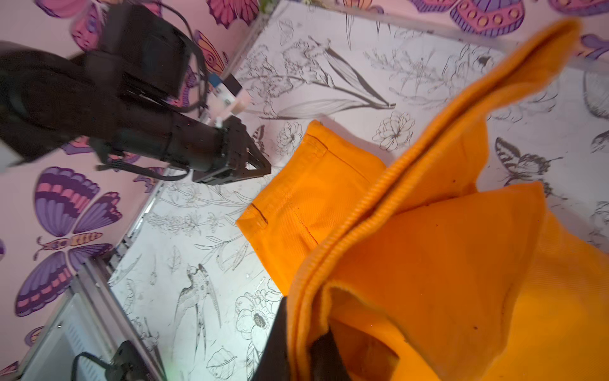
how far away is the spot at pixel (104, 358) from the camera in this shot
16.3 in
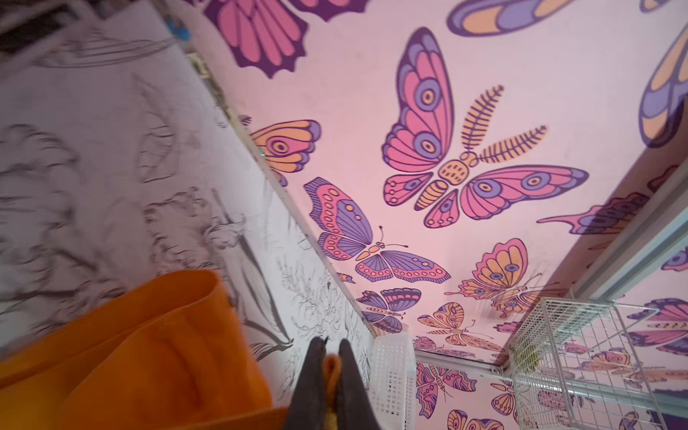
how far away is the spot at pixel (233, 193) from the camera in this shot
9.3 in
